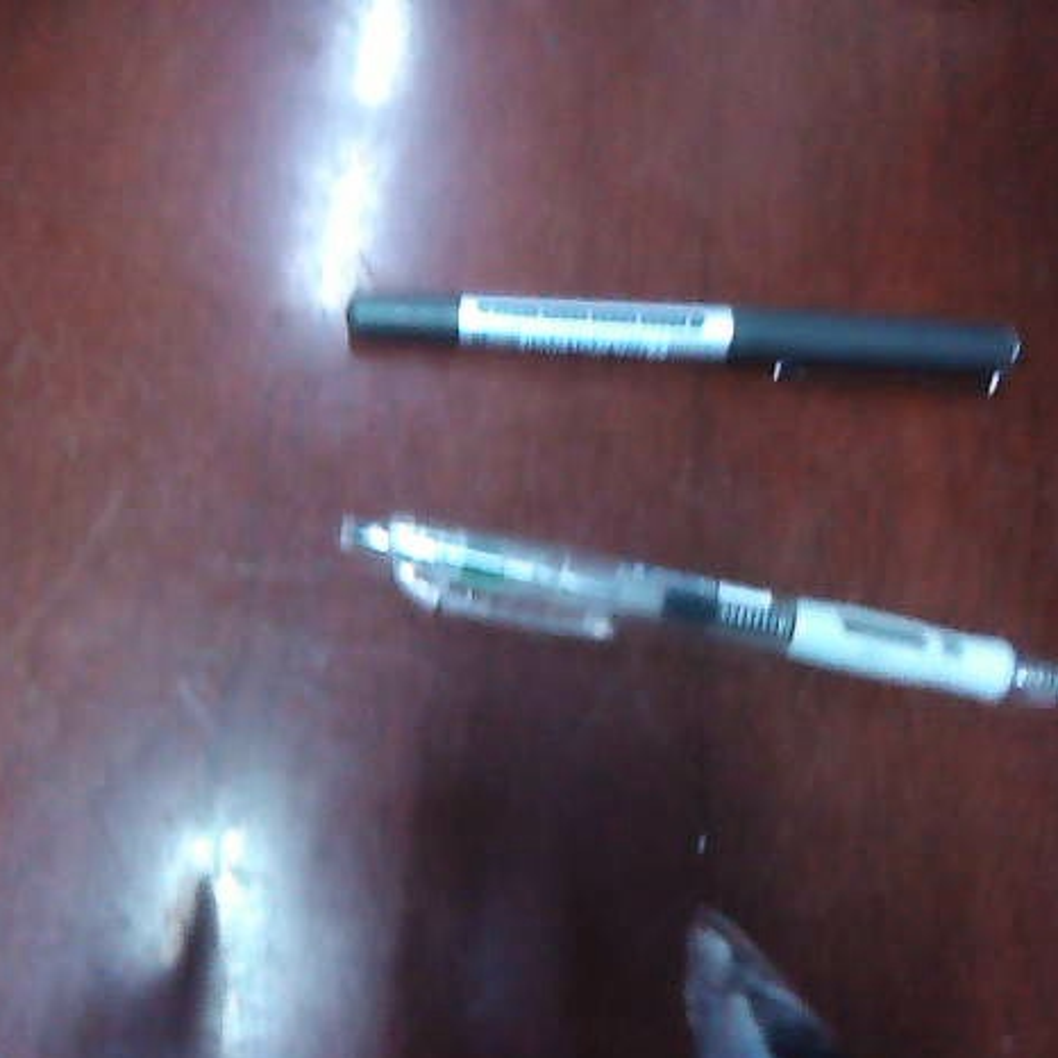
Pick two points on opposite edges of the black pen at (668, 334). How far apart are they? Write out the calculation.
Physical span ≈ 13.6 cm
Edges: (348, 312), (1018, 360)
Span in pixels = sqrt((1018 - 348)^2 + (360 - 312)^2) = 672 px
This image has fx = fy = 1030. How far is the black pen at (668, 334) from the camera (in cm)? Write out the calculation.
Depth = focal length * physical span / span in pixels = 1030 * 13.6 / 672 = 20.8 cm
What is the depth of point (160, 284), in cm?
22.2
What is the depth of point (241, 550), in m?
0.205
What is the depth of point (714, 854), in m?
0.189
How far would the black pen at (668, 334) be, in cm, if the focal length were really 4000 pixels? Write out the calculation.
Depth = focal length * physical span / span in pixels = 4000 * 13.6 / 672 = 81.0 cm
